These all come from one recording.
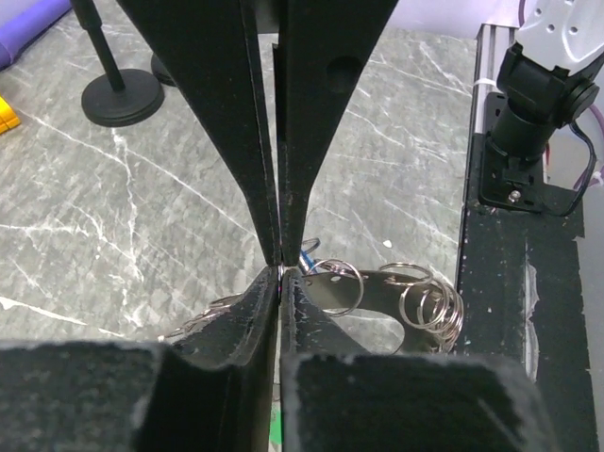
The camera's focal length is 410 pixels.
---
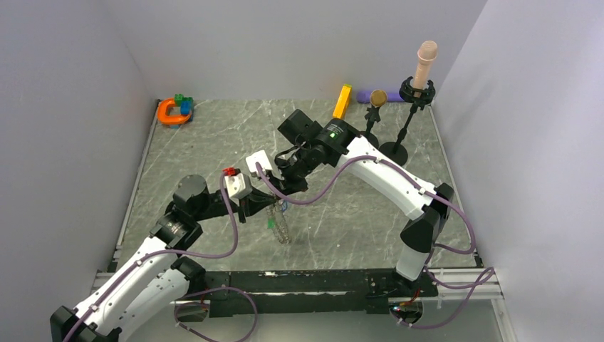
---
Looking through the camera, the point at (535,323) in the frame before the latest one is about thirty-eight centimetres away.
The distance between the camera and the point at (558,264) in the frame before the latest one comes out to forty-one centimetres.
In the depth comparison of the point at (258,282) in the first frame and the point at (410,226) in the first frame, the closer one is the point at (258,282) in the first frame.
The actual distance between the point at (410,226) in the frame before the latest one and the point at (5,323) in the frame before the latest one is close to forty-two centimetres.
